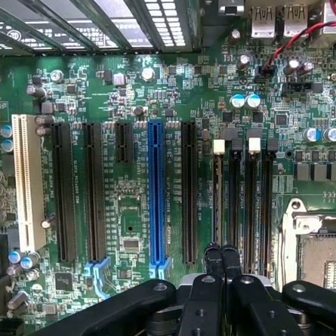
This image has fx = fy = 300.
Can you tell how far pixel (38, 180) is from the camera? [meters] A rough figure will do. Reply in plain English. The depth is 0.20m.
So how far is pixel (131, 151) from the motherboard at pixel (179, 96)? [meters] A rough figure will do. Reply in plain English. They're about 0.05m apart.
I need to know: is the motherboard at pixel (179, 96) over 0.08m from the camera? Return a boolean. True
